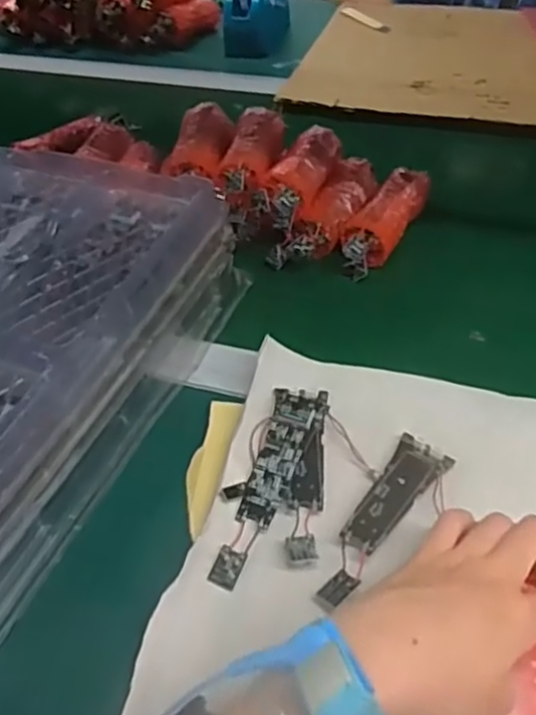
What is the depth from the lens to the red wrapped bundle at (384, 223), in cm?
58.5
